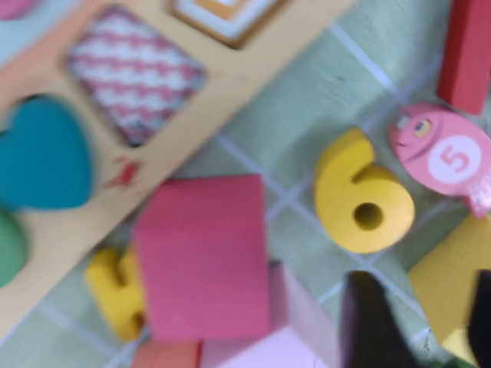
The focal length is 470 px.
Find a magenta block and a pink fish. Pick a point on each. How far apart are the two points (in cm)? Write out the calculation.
Magenta block: at (203, 257), depth ≈ 12.7 cm
Pink fish: at (449, 158), depth ≈ 13.2 cm
Gap across the image ≈ 7.4 cm
Depth gap = 13.2 − 12.7 = 0.5 cm
Straight-line distance = √(gap across the image² + depth gap²) = √(7.4² + 0.5²) = 7.4 cm
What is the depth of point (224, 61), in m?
0.135
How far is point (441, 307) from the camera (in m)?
0.148
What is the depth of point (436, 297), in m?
0.151
